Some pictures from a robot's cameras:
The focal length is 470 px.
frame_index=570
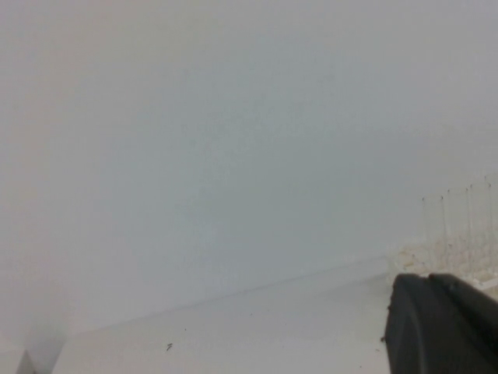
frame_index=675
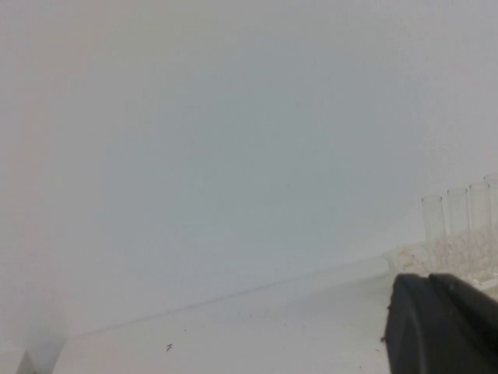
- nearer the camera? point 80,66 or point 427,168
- Point 80,66
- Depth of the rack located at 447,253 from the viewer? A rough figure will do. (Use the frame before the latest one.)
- 19 inches
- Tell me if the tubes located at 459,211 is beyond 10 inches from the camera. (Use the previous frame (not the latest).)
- Yes
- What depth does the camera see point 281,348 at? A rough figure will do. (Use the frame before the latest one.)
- 19 inches
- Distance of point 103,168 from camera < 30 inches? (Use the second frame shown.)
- Yes
